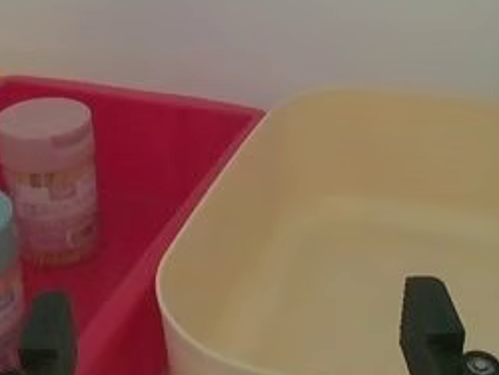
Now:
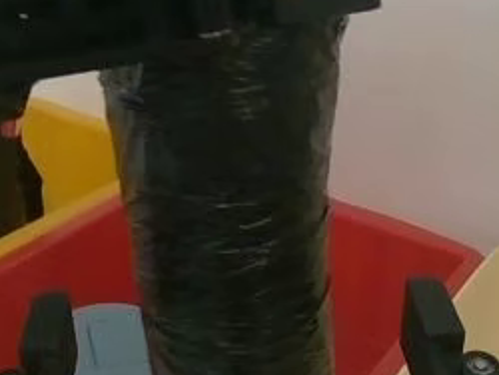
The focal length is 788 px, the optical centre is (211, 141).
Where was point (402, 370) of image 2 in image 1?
[206, 198]
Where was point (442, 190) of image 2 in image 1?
[232, 72]
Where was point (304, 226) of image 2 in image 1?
moved
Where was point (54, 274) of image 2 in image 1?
out of view
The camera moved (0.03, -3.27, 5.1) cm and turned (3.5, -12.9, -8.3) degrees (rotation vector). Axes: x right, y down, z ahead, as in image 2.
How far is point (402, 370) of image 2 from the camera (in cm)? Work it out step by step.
Match in image 1: (206, 198)
Lens distortion: small
Without the rotation = (206, 198) rotated by (-3.5, 12.9, 8.3) degrees = (374, 260)
Disparity in y = 260 - 370 = -110 px
Pixels from centre = 260 - 141 = 119 px
Depth = (focal length * move down - pixels from centre * move ahead) / disparity = (788 * (-3.27) - 119 * 5.1) / (-110) = (-2576.76 - 606.9) / (-110) = -3183.66 / (-110) = 28.9 cm
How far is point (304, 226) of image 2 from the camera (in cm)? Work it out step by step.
Match in image 1: it moved, so can't triangulate
Estimated depth ~ 15.7 cm
